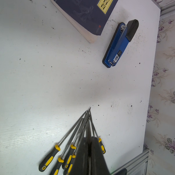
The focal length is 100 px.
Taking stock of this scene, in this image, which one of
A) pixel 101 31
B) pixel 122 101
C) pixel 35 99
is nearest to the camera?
pixel 35 99

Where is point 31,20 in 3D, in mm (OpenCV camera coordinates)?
(-116, -132, 208)

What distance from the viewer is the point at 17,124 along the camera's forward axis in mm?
220

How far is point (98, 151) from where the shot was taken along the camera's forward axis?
7.3 cm

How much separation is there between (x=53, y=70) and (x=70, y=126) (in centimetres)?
15.8

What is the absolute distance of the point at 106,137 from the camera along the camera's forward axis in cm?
37.2

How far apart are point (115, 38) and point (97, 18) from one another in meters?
0.095

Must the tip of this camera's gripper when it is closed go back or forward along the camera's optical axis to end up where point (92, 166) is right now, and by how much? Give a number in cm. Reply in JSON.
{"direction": "back", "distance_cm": 3.2}

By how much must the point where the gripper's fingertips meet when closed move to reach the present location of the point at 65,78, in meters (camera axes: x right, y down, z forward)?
(-0.061, -0.071, 0.166)

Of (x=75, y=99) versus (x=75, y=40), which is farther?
(x=75, y=99)

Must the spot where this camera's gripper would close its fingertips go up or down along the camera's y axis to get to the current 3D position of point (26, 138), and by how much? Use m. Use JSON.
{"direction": "down", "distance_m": 0.060}

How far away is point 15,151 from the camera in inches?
8.82

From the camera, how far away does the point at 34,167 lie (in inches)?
9.82

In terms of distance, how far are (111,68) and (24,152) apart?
32.5 cm

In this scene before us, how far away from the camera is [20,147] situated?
0.229 meters

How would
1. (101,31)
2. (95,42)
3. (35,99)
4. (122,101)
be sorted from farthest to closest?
(122,101) → (95,42) → (101,31) → (35,99)

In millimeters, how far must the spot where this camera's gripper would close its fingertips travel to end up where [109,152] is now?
367

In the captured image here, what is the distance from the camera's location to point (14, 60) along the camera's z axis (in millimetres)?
202

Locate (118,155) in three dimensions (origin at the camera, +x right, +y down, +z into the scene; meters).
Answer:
(0.134, 0.279, 0.428)

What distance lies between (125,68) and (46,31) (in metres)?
0.293

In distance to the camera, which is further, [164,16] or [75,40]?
[164,16]

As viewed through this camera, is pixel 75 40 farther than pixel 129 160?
No

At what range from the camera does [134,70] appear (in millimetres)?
415

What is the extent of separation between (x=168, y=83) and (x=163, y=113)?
0.156m

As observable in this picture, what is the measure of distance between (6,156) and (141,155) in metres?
0.614

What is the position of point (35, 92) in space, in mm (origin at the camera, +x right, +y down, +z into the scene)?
(-119, 11, 229)

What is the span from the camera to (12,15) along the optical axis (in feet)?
0.628
